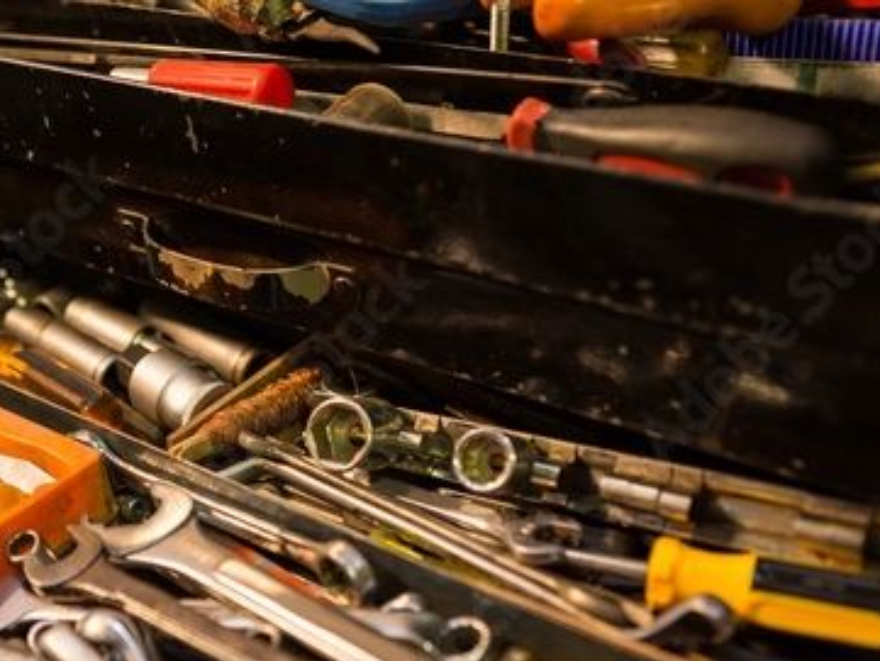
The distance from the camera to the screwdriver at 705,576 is 0.500 meters.
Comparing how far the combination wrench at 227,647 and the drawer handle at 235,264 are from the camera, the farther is the drawer handle.
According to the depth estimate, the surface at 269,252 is 0.602 meters from the camera.
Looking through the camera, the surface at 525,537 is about 0.535 meters away.
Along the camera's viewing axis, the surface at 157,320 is 0.684 meters out.
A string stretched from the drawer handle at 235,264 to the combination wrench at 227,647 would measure 0.167 meters.
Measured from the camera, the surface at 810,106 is 0.546 meters away.
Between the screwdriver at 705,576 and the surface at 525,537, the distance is 0.062 meters.
